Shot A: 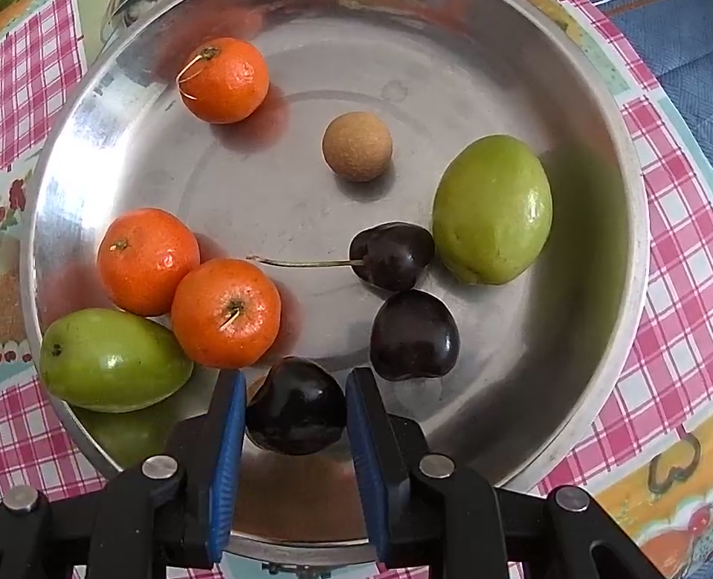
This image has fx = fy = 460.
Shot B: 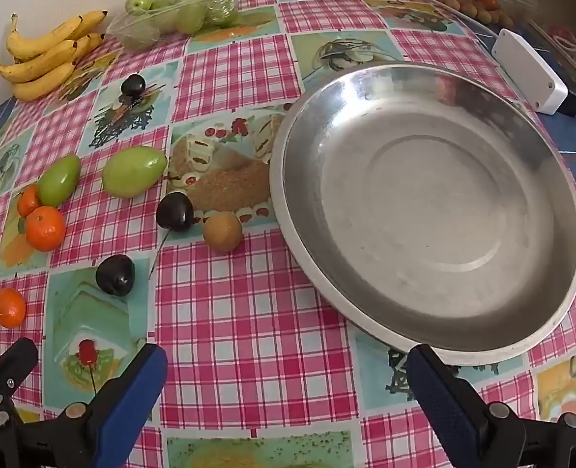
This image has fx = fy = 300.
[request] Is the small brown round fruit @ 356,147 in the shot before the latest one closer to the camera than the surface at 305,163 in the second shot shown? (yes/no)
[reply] yes
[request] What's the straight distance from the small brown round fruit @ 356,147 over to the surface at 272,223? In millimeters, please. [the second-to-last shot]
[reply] 46
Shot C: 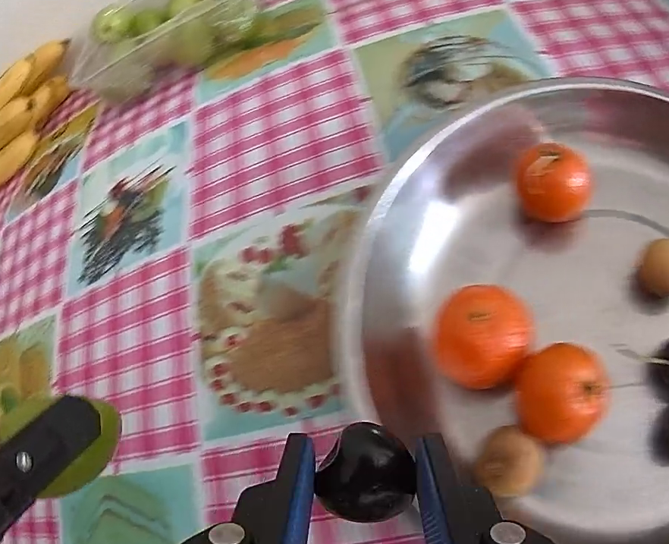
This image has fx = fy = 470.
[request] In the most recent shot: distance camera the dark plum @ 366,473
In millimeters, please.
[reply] 110
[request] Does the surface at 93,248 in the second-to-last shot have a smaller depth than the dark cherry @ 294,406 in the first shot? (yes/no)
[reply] no
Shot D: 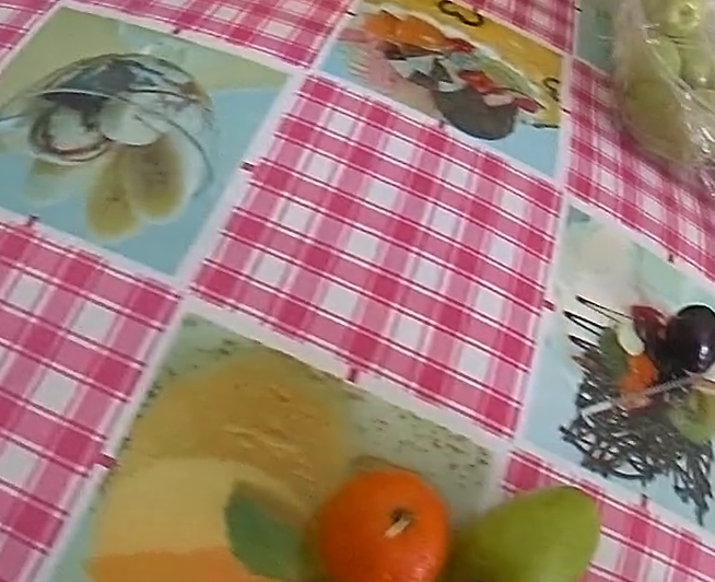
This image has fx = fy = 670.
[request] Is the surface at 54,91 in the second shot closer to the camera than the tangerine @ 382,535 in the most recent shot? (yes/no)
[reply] no
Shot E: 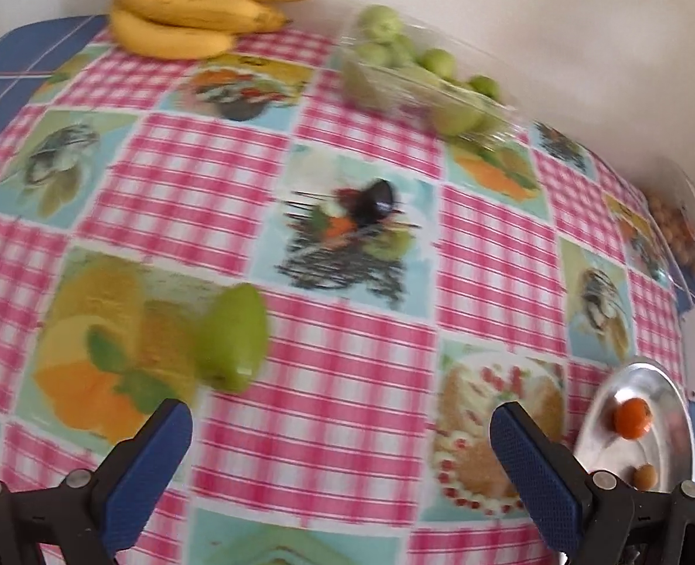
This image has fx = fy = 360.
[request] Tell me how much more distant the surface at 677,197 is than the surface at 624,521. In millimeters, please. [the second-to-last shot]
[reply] 101
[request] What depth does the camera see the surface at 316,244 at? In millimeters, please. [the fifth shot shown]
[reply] 232
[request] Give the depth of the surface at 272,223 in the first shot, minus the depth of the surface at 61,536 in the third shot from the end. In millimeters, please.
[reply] -49
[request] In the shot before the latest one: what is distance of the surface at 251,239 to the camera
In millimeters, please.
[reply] 242
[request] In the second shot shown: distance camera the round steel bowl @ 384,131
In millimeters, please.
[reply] 227
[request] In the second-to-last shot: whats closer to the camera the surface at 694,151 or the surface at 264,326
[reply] surface at 264,326
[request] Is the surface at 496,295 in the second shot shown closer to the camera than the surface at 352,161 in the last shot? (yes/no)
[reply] yes
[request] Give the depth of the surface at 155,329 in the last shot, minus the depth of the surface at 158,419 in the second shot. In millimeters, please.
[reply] 28
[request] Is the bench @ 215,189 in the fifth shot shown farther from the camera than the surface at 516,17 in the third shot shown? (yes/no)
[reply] no
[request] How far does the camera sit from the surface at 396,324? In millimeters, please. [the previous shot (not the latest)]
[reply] 241
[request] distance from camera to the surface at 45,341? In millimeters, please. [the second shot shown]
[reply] 183
